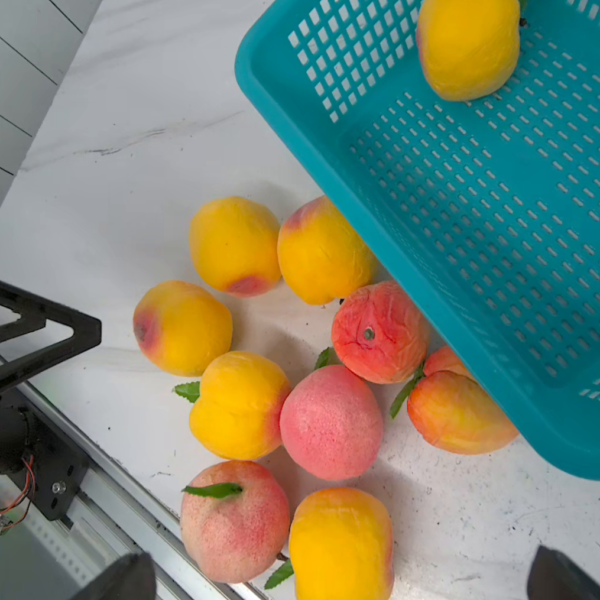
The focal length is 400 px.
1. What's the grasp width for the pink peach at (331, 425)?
approx. 0.072 meters
